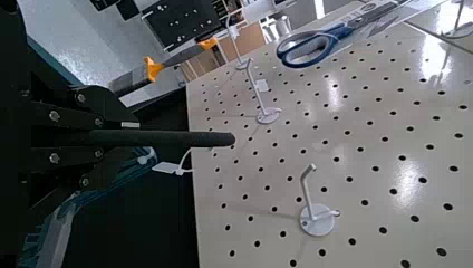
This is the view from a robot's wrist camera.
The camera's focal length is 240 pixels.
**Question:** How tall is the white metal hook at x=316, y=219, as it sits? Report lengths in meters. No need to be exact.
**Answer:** Roughly 0.03 m

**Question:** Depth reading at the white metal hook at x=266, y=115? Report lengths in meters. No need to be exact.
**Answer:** Roughly 0.36 m

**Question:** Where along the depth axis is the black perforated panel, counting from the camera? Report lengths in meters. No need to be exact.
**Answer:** Roughly 4.24 m

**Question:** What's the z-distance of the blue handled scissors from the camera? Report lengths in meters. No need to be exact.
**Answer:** Roughly 0.29 m

